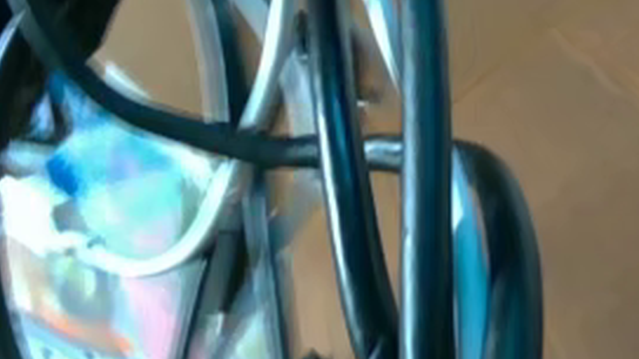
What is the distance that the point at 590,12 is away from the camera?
91.4 cm

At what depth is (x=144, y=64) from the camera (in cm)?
101.8

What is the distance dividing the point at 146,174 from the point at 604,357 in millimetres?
759

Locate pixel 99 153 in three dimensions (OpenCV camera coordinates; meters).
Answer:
(-0.292, -0.037, 1.094)

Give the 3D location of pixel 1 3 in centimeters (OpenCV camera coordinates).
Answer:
(-9.6, -5.5, 24.9)

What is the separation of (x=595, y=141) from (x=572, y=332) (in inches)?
8.95

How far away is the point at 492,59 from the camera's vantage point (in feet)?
3.316

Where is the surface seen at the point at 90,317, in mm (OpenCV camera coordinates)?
(-325, 200, 1179)

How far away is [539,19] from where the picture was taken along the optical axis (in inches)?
38.89

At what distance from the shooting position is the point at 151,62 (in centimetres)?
101.7

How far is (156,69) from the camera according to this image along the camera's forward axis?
3.350 feet

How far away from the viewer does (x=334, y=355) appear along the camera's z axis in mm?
757

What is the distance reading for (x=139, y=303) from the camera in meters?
1.173

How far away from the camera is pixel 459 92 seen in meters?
1.028
